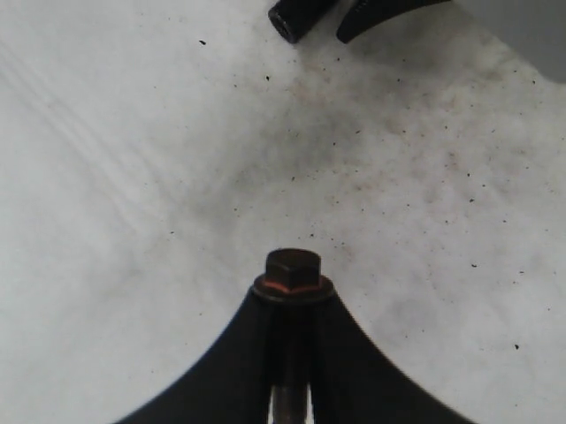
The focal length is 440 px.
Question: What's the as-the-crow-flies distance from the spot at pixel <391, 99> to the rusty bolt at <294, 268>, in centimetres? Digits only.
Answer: 12

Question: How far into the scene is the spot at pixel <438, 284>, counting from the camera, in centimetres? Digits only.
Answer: 19

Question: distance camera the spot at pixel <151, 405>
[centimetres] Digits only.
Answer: 6

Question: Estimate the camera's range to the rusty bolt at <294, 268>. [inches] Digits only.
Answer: 4

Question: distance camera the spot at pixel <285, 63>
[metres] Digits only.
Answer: 0.20

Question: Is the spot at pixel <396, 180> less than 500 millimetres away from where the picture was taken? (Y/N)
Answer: Y

